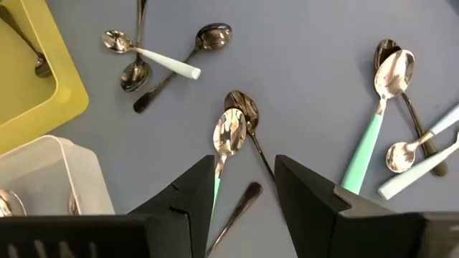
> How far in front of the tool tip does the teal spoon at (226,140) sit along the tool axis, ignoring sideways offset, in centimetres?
16.6 cm
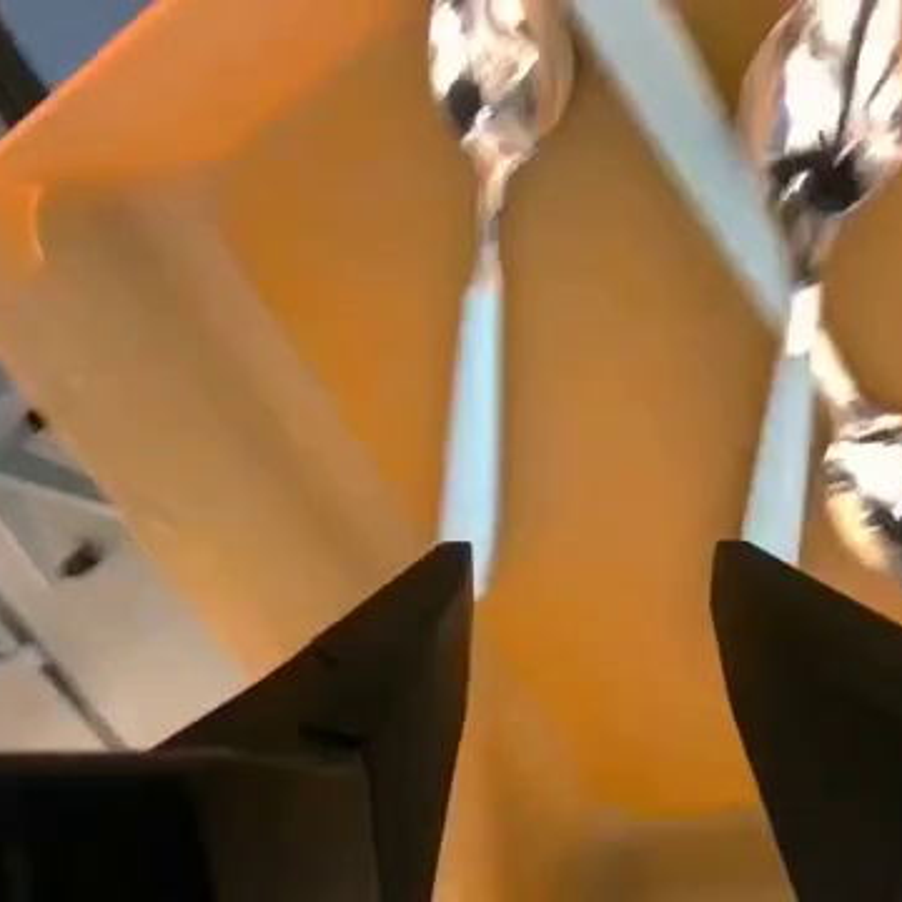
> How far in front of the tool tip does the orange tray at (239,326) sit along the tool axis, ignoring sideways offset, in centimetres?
11.2 cm
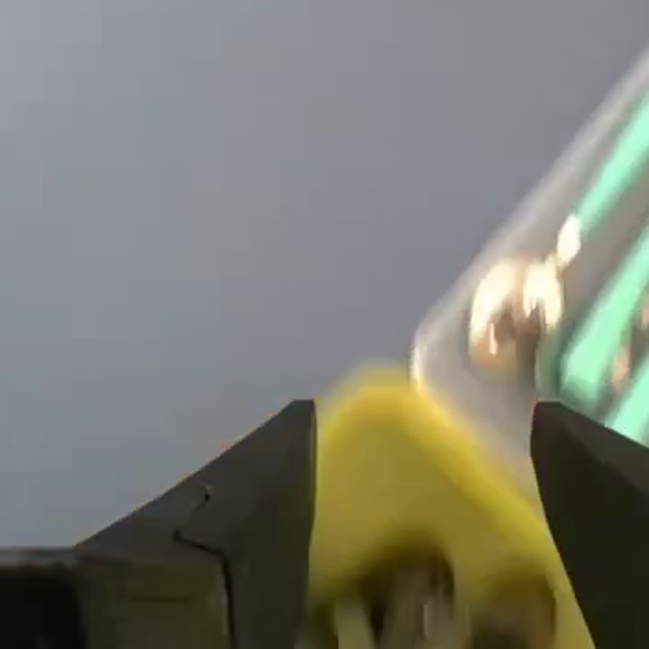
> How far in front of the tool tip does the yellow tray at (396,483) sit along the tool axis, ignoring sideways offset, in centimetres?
13.9 cm
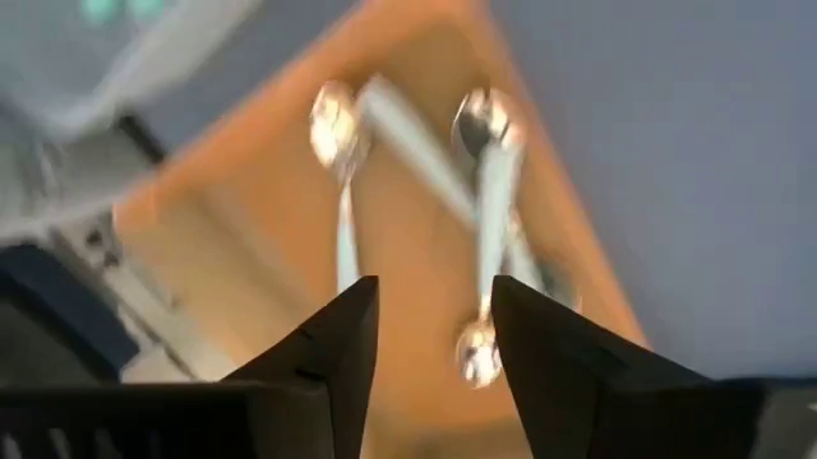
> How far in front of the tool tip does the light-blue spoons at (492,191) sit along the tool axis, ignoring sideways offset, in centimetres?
8.7 cm
